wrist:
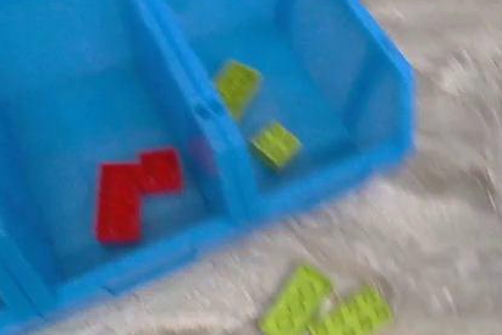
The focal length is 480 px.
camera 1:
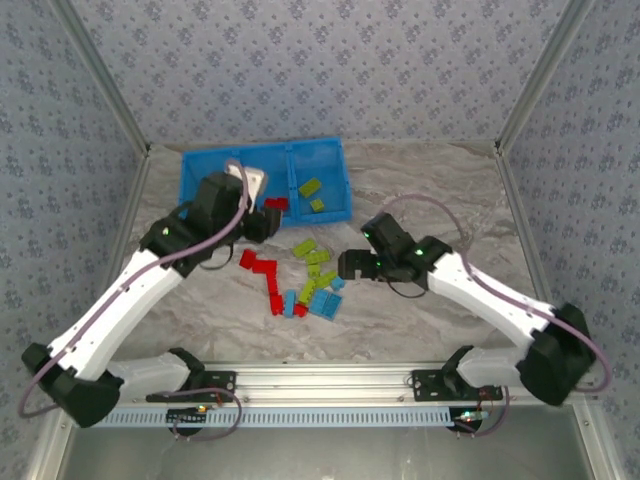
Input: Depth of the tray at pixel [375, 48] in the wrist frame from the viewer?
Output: 369 millimetres, roughly.
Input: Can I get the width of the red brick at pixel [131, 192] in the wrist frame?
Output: I'd say 32 millimetres.
